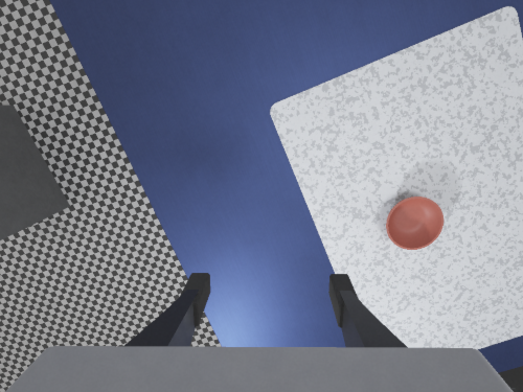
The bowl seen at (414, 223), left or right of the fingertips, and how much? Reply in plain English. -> Laterally, the bowl seen at (414, 223) lies away from the gripper tips by 20.3 cm to the right.
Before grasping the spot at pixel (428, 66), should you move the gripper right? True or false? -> True
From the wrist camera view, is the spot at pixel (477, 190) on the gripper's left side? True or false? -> False
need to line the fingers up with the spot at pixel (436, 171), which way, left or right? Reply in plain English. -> From the hand's current position, the spot at pixel (436, 171) is to the right.
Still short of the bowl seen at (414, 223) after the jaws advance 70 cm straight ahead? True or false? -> False
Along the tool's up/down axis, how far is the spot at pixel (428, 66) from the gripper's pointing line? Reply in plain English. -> The vertical component of the spot at pixel (428, 66)'s offset from the gripper axis, in the wrist image, is 12.7 cm up.
